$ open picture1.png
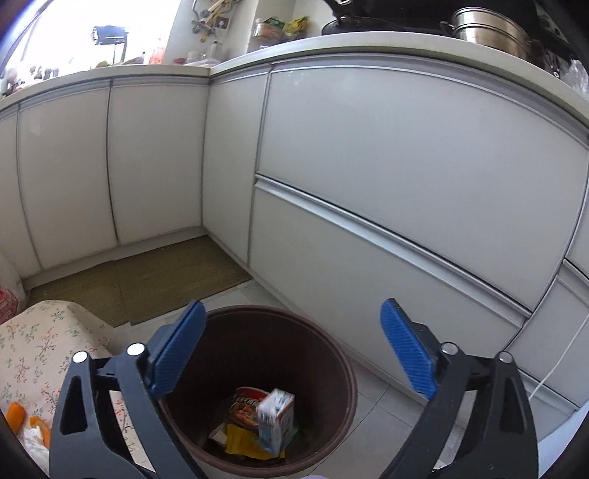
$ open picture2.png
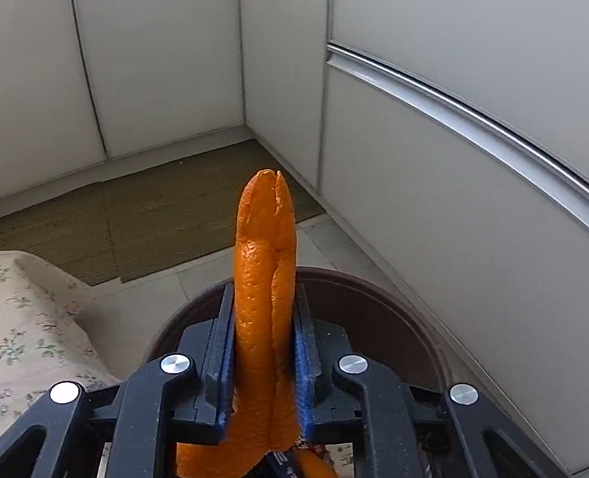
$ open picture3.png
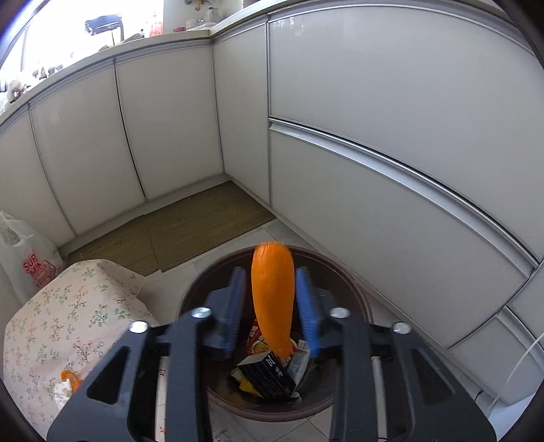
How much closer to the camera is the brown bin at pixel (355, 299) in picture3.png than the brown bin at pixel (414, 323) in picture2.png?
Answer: 4.4 cm
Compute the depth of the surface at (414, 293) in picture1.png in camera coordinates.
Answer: about 37.1 cm
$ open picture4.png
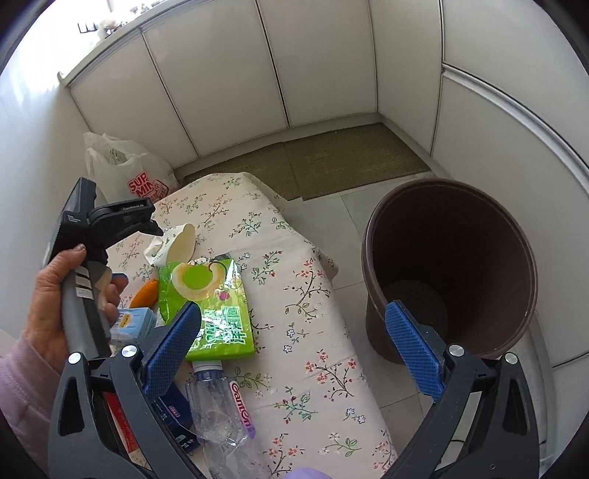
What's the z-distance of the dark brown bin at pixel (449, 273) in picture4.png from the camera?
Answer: about 38.6 cm
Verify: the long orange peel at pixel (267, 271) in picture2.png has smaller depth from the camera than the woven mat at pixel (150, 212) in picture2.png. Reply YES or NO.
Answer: YES
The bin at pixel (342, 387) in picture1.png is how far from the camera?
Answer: about 26.0 cm
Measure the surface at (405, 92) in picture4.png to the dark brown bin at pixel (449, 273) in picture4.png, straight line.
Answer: about 61.8 cm
